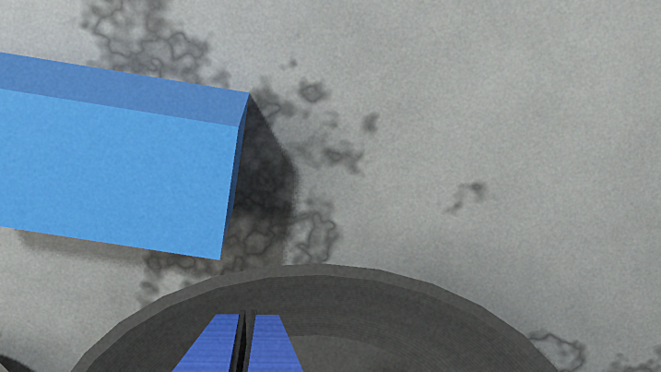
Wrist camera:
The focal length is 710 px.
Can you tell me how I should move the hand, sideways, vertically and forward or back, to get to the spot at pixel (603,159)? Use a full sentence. The displacement from the fingertips to the spot at pixel (603,159) in the end-effector frame is 8.2cm to the right, 0.5cm up and 6.6cm forward.
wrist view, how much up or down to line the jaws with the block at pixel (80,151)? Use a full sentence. In the gripper frame, the vertical correction needed to align with the block at pixel (80,151) is 1.7cm up.
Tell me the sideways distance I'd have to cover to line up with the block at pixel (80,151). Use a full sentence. The lateral shift required before the jaws line up with the block at pixel (80,151) is 3.8cm to the left.
